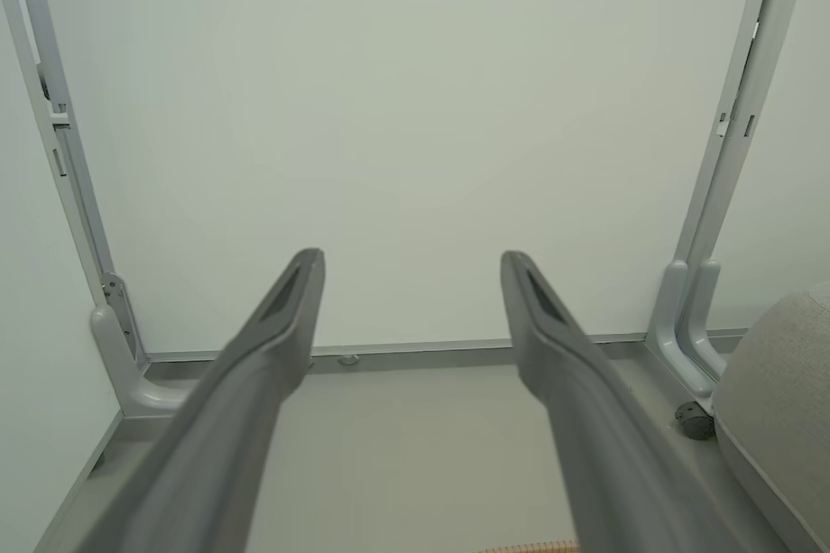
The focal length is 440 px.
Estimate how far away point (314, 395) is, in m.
0.792
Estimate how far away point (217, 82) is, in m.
0.587
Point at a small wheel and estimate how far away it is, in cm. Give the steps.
Location: (697, 422)
Endpoints: (679, 406), (710, 437)
Size in the image = √((710 - 679)² + (437 - 406)²) = 44 px
Real size ≈ 6.8 cm
Depth = focal length × real size / size in the image = 440 × 6.8 / 44 = 68.0 cm
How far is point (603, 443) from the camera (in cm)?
6.2
